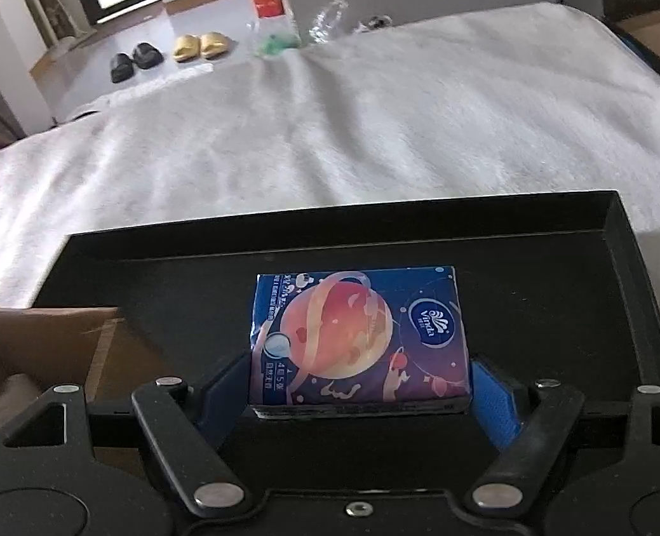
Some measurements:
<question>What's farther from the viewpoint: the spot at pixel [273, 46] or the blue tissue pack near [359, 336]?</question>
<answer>Of the pair the spot at pixel [273, 46] and the blue tissue pack near [359, 336], the one farther out is the spot at pixel [273, 46].</answer>
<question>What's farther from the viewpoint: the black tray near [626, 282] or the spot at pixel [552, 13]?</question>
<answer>Of the pair the black tray near [626, 282] and the spot at pixel [552, 13], the one farther out is the spot at pixel [552, 13].</answer>
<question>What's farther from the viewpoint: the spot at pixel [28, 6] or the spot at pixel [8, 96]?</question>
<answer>Of the pair the spot at pixel [28, 6] and the spot at pixel [8, 96], the one farther out is the spot at pixel [28, 6].</answer>
